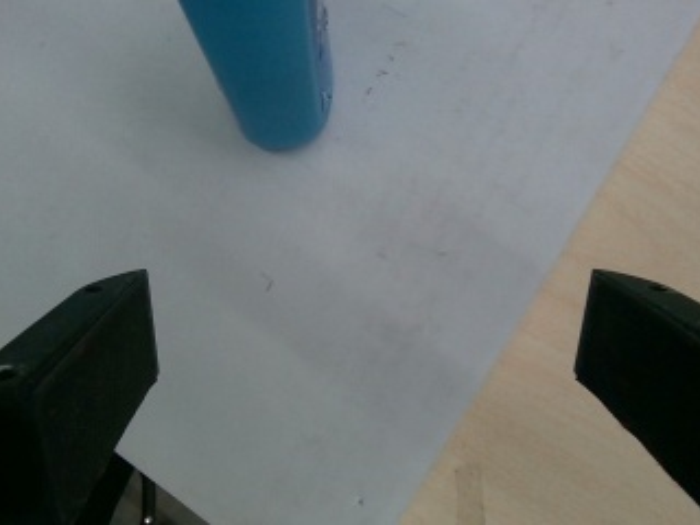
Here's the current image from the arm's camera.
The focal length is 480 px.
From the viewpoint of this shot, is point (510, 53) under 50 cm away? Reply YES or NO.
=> YES
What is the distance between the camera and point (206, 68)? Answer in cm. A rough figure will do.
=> 23 cm
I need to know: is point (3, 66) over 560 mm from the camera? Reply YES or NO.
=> NO
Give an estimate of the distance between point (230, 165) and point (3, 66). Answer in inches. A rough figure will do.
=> 5 in
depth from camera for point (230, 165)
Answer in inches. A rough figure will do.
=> 9 in
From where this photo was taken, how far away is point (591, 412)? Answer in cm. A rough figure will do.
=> 22 cm
